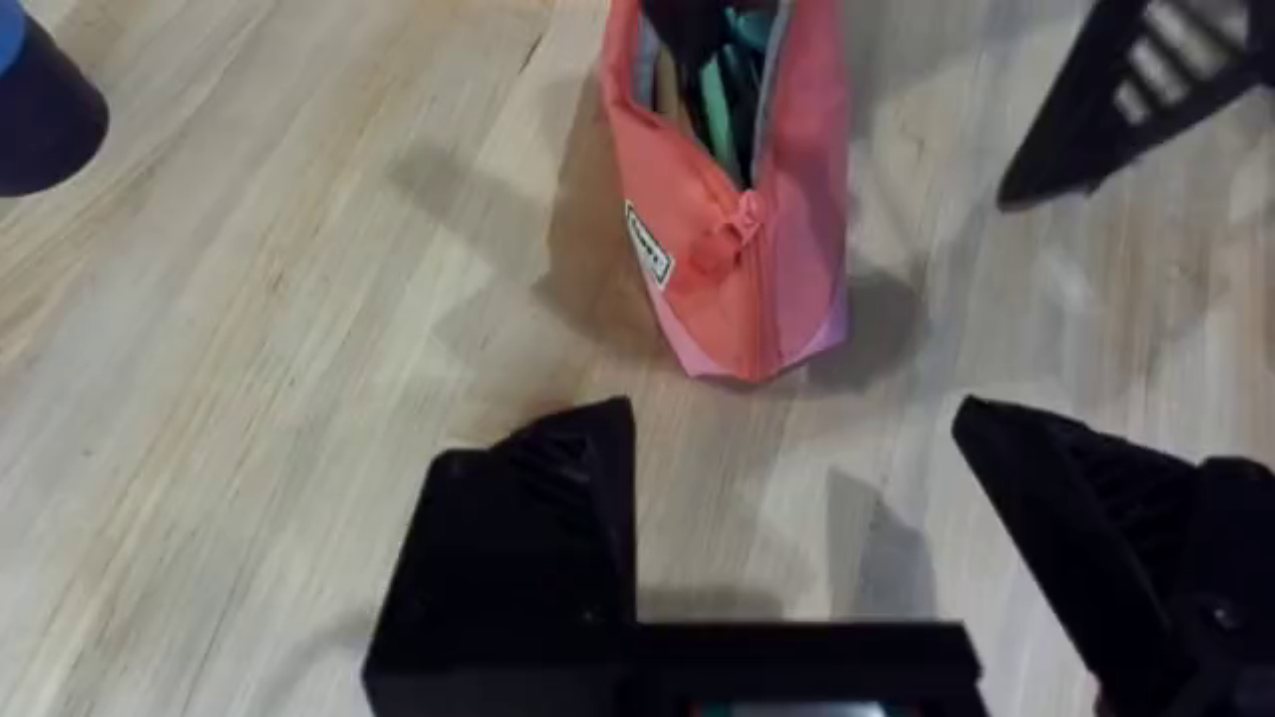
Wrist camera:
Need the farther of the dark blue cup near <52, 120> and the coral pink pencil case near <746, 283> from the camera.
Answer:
the dark blue cup
